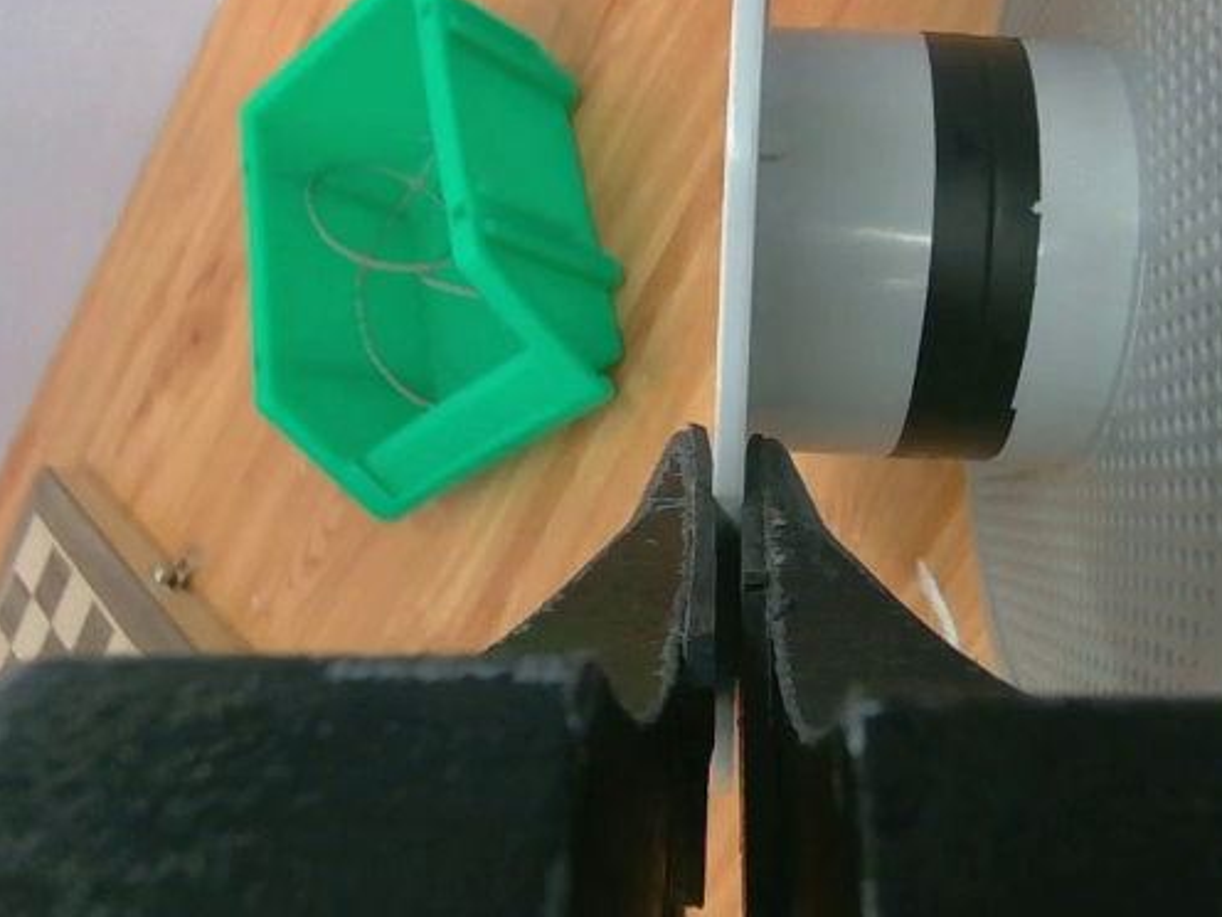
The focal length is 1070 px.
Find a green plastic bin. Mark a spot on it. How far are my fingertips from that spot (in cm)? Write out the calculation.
Where the fingertips would meet: at (730, 460), depth ≈ 14.9 cm
Green plastic bin: at (434, 331), depth ≈ 45.5 cm
Forward = object depth - fingertip depth = 45.5 - 14.9 = 30.6 cm
Right of the fingertips ≈ -12.9 cm
Down from the fingertips ≈ -1.9 cm
Straight-line distance = sqrt(forward^2 + right^2 + down^2) = sqrt(30.6^2 + (-12.9)^2 + (-1.9)^2) = 33.3 cm
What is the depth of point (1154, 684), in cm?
14.7
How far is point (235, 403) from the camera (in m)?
0.543
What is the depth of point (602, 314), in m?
0.383
